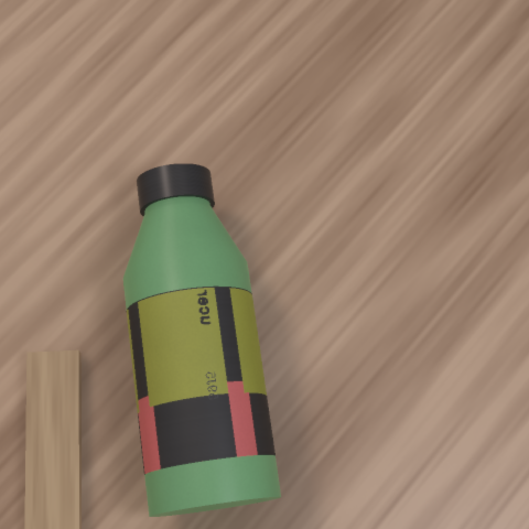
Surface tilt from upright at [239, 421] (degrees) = 60
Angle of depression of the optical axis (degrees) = 74
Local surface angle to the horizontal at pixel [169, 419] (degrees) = 31
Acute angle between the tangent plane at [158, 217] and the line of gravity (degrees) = 52
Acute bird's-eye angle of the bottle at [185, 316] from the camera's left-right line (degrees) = 82
